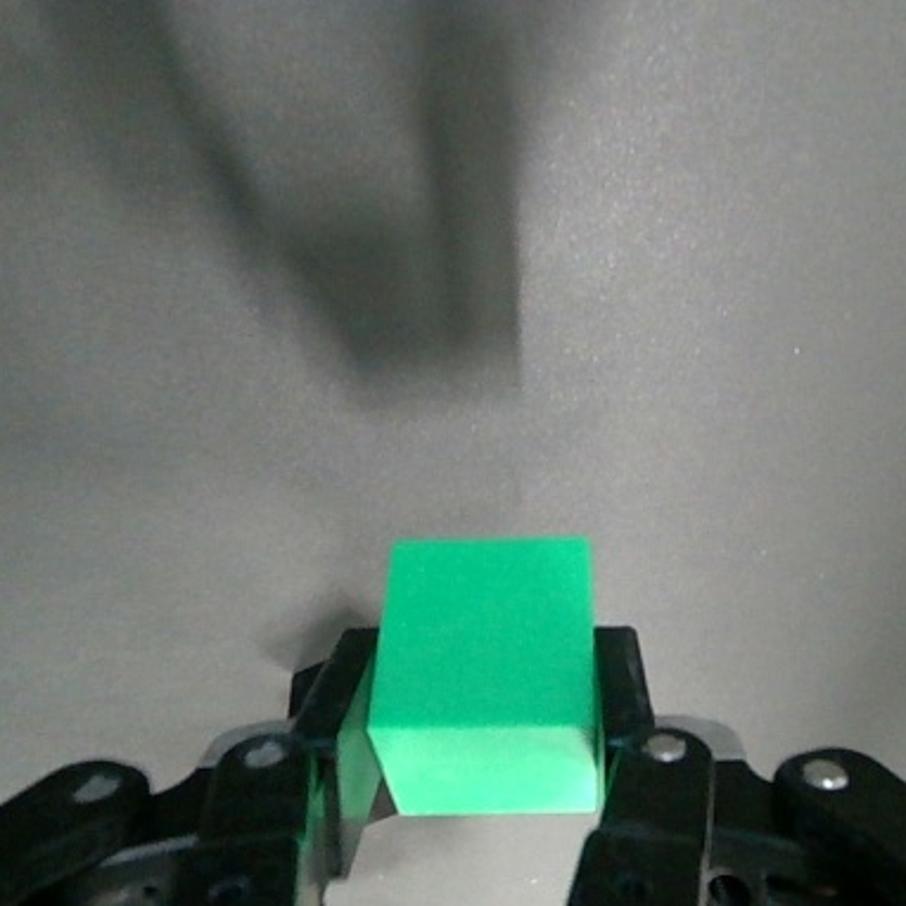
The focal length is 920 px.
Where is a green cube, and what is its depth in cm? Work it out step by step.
Location: (485, 674)
Edges: (478, 540), (485, 815)
Size in the image = √((485 − 478)² + (815 − 540)²) = 275 px
Real size ≈ 4.5 cm
Depth = focal length × real size ÷ size in the image = 920 × 4.5 ÷ 275 = 15.1 cm
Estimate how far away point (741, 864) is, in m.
0.106
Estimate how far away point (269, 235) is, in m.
0.166
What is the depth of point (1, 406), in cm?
18.7
